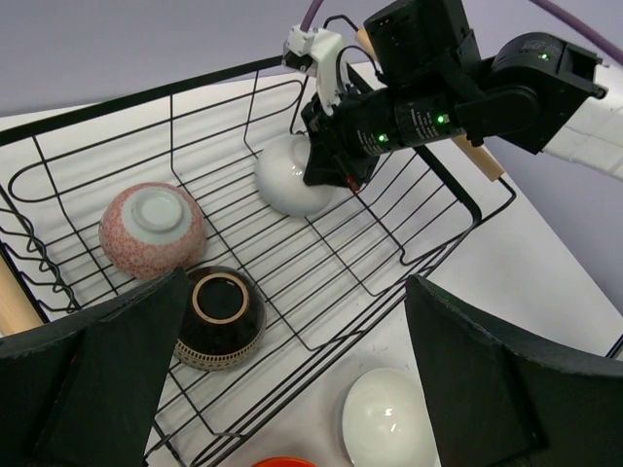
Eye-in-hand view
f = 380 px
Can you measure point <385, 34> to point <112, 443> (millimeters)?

roughly 307 mm

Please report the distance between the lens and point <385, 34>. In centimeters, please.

Maybe 29.3 cm.

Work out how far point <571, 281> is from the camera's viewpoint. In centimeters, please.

69.3 cm from the camera.

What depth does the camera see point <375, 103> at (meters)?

Maybe 0.346 m.

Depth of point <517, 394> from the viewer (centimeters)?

It's roughly 6.8 cm from the lens.

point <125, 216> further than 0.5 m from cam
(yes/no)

no

